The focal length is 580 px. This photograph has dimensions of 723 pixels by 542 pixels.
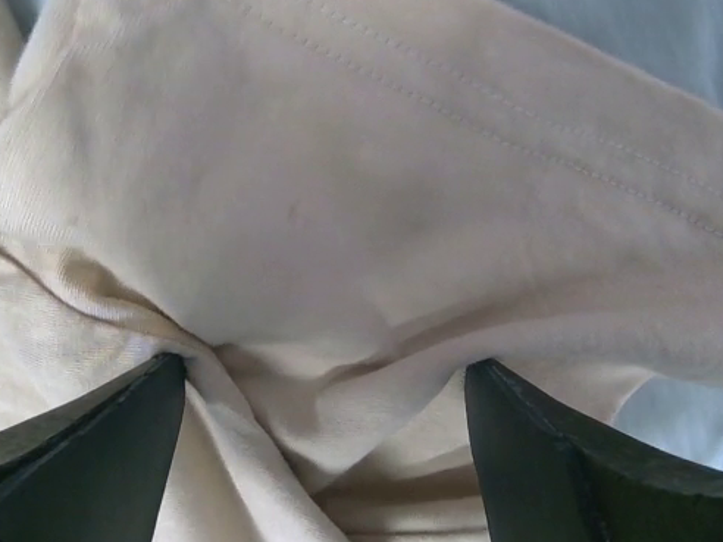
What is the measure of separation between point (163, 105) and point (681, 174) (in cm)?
11.1

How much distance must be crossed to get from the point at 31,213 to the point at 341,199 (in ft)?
0.24

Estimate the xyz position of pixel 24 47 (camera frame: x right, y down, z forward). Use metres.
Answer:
(-0.070, -0.047, 0.119)

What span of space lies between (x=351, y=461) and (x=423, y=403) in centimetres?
2.8

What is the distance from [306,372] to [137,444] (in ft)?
0.16

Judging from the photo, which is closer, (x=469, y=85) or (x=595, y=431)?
(x=595, y=431)

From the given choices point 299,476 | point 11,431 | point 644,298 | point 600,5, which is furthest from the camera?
point 299,476

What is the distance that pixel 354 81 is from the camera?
120mm

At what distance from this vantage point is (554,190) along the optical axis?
0.415ft

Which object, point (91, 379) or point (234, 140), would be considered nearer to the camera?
point (234, 140)

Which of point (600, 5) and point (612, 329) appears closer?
point (600, 5)

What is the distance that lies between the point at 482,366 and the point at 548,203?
0.04m

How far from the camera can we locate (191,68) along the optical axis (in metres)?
0.12

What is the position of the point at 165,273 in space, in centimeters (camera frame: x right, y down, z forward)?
(-4.7, 0.1, 13.8)

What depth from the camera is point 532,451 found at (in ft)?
0.31

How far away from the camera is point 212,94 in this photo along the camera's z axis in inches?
4.85

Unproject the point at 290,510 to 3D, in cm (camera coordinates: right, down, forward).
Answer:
(-2.0, 6.9, 16.3)

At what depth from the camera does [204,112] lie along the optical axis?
125 mm

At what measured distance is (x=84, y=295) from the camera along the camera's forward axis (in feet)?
0.46

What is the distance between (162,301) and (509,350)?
0.282 ft

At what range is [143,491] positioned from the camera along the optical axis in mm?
115

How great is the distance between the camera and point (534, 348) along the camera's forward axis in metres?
0.14

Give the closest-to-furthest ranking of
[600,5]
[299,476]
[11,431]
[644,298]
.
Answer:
[11,431], [600,5], [644,298], [299,476]
